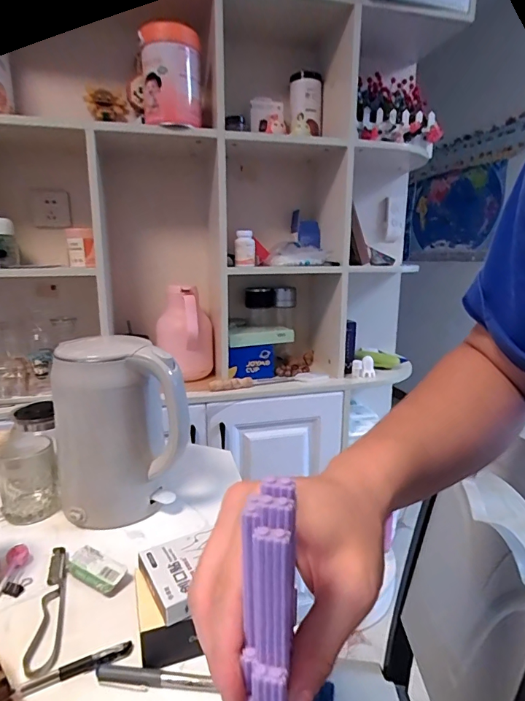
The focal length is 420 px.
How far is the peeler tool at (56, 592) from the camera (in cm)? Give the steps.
Opposite edges: (65, 549), (29, 679)
Actual span parallel to the image plane ≈ 14.5 cm
Apparent span = √((65 - 29)² + (679 - 549)²) = 135 px
Depth = focal length × actual span / apparent span = 420 × 14.5 / 135 = 45.1 cm
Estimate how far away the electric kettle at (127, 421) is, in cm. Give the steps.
Opposite edges: (120, 335), (120, 528)
Actual span parallel to the image plane ≈ 27.7 cm
Apparent span = 528 - 335 = 193 px
Depth = focal length × actual span / apparent span = 420 × 27.7 / 193 = 60.3 cm
